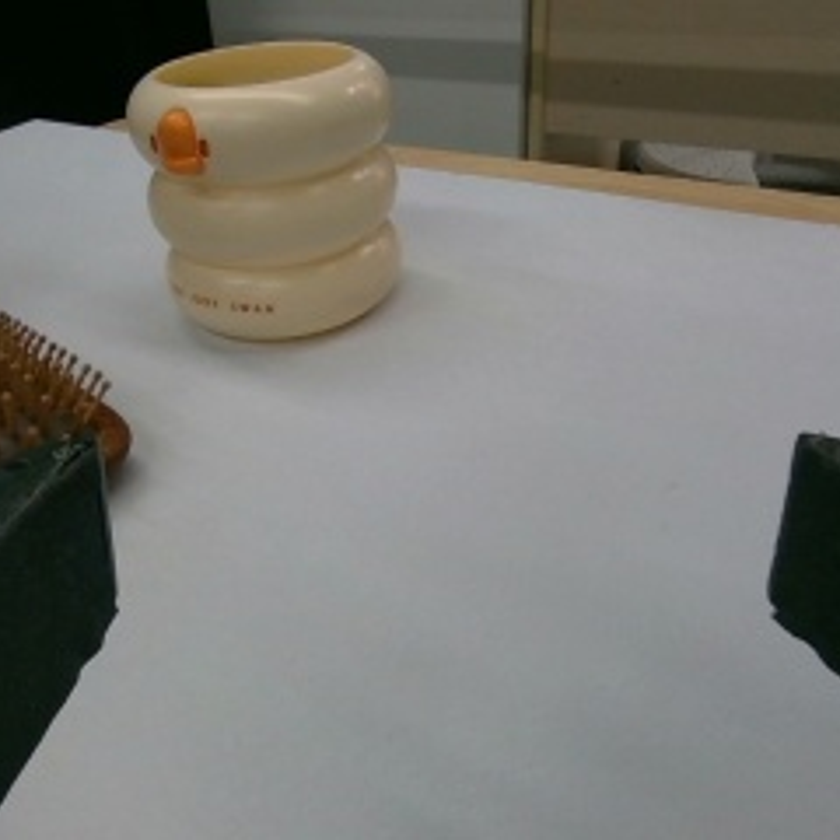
Before I pick it up, is the cup located at (257, 117) wider than 18 centimetres? True or false?
false
